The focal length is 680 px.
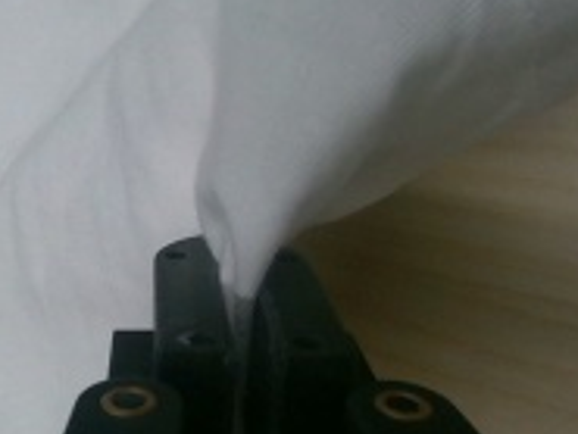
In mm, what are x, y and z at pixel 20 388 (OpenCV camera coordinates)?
(-51, 33, 123)

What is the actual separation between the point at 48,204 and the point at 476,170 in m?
0.101

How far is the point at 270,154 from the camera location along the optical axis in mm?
92

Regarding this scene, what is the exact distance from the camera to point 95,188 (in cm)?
12.1

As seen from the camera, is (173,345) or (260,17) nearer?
(173,345)

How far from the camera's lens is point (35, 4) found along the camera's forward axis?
14.4 cm

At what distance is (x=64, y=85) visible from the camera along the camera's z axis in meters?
0.139

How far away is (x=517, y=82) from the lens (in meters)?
0.096

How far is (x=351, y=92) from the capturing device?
8.8 cm

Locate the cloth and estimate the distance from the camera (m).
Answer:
(42,129), 0.139 m

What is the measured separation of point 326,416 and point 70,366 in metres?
0.061

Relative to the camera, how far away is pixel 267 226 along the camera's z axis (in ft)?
0.302

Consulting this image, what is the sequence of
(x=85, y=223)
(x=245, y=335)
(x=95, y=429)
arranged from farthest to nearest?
(x=85, y=223)
(x=245, y=335)
(x=95, y=429)

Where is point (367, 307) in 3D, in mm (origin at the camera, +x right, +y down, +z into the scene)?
(18, 23, 175)

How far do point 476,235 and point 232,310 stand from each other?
0.304 ft

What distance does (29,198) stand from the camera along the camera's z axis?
0.428 ft
